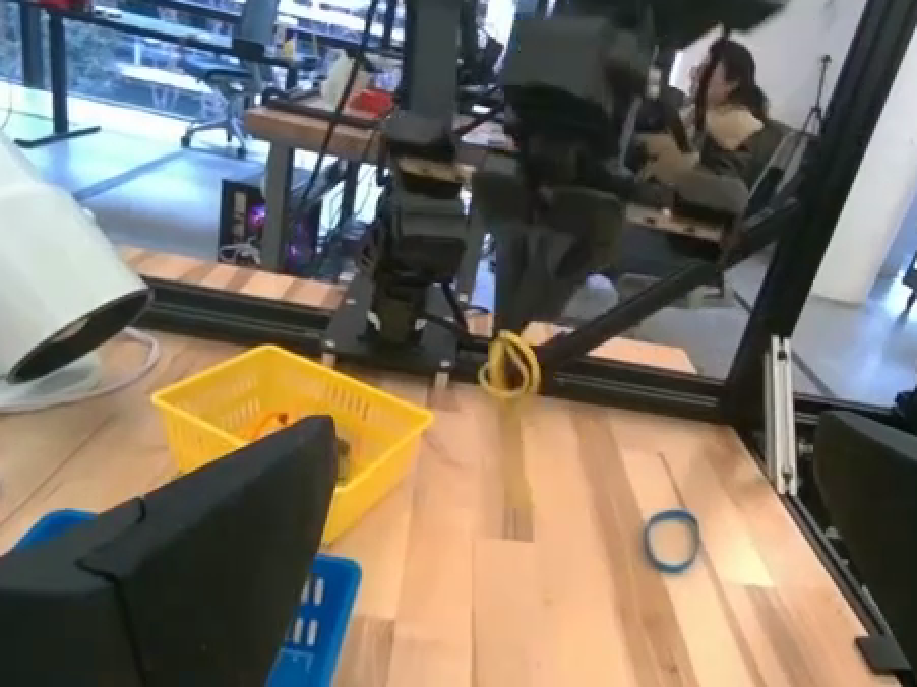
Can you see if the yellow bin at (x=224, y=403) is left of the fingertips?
Yep
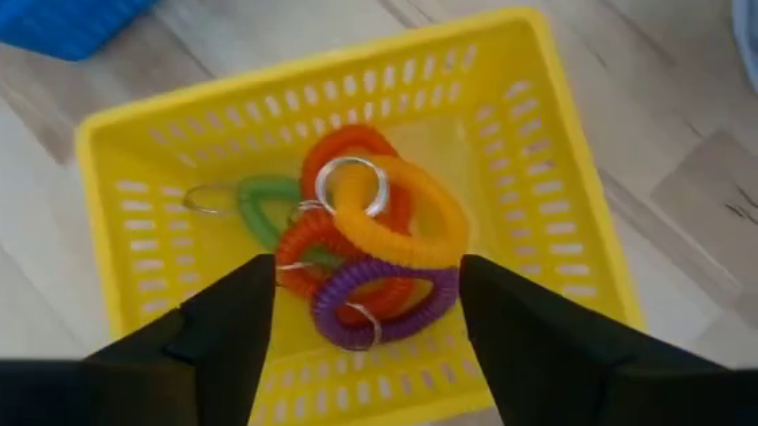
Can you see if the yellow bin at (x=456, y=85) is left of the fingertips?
Nope
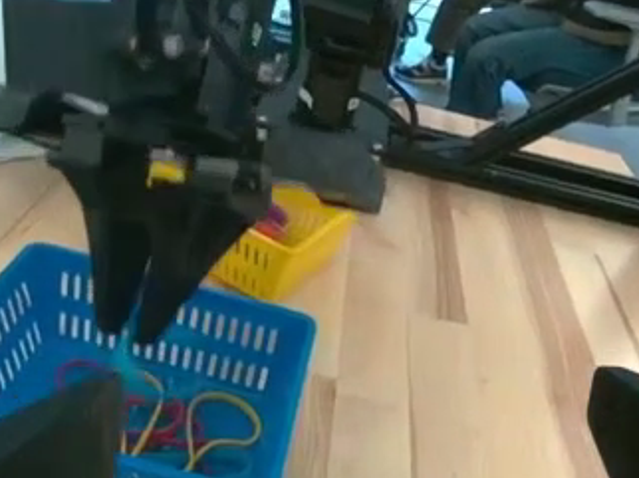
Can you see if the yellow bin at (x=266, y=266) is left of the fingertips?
Yep
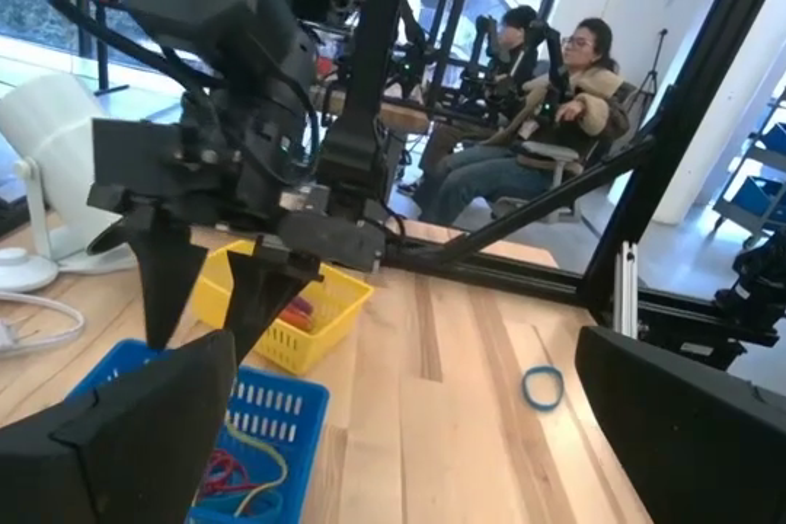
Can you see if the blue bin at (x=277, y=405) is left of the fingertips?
Yep
